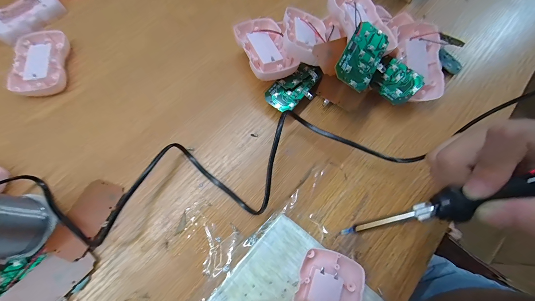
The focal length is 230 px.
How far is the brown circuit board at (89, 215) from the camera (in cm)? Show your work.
Edges: (108, 181), (59, 257)
Real size ≈ 8.7 cm
Apparent size = √((108 - 59)² + (257 - 181)²) = 90 px
Depth = focal length × real size / apparent size = 230 × 8.7 / 90 = 22.2 cm
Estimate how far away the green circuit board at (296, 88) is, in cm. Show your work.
Edges: (270, 105), (321, 71)
Real size ≈ 7.1 cm
Apparent size = √((321 - 270)² + (105 - 71)²) = 61 px
Depth = focal length × real size / apparent size = 230 × 7.1 / 61 = 26.8 cm
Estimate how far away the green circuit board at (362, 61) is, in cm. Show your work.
Edges: (377, 28), (347, 85)
Real size ≈ 6.5 cm
Apparent size = √((377 - 347)² + (85 - 28)²) = 64 px
Depth = focal length × real size / apparent size = 230 × 6.5 / 64 = 23.4 cm
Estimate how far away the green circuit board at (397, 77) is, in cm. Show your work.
Edges: (381, 59), (421, 88)
Real size ≈ 5.5 cm
Apparent size = √((421 - 381)² + (88 - 59)²) = 49 px
Depth = focal length × real size / apparent size = 230 × 5.5 / 49 = 25.8 cm
